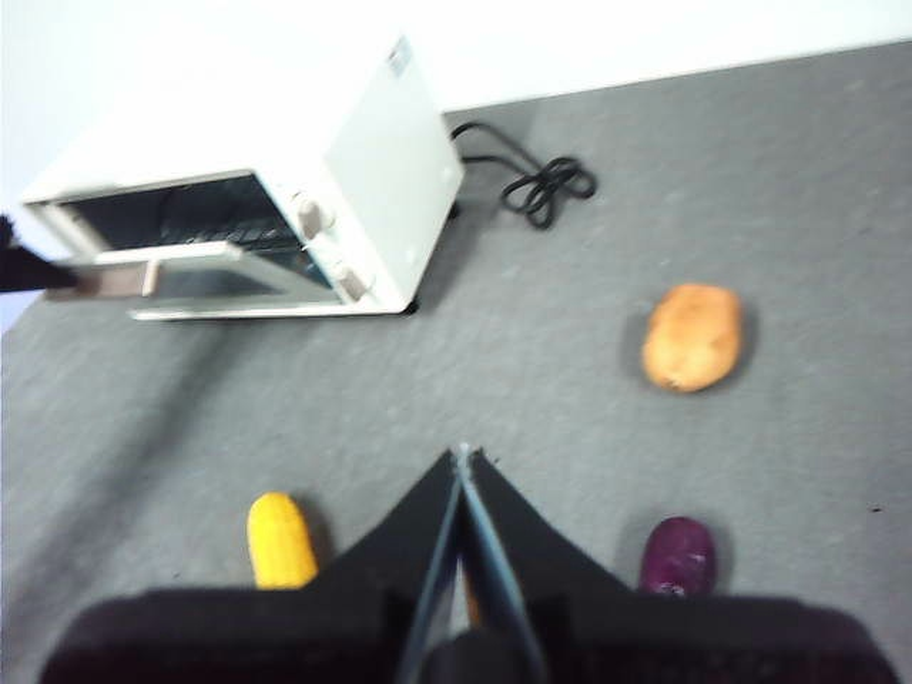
[request] I need the approach-axis distance from the fingertips to the potato at pixel (690, 337). I need it in centimeters.
[reply] about 30.5 centimetres
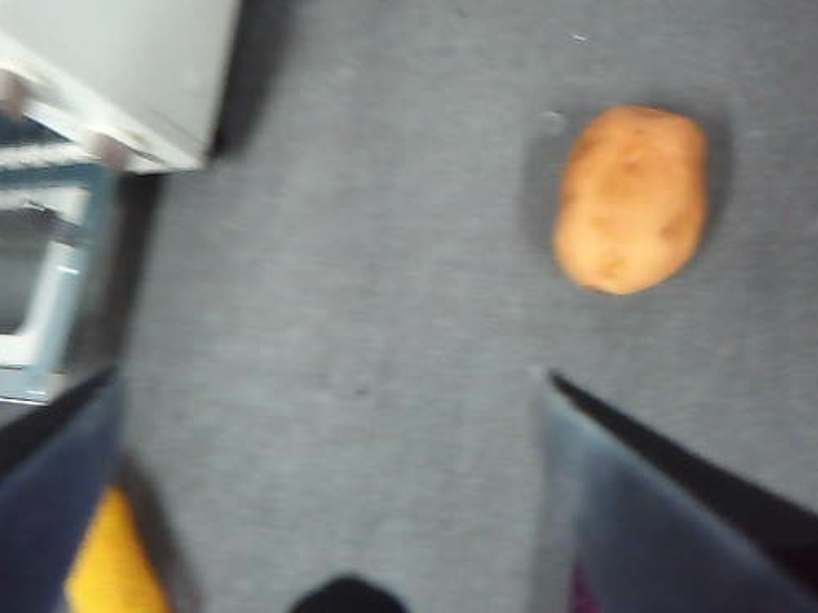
[request] I need the approach-axis distance from the fingertips to the potato at pixel (633, 197). I need it in centimeters.
[reply] about 20.2 centimetres
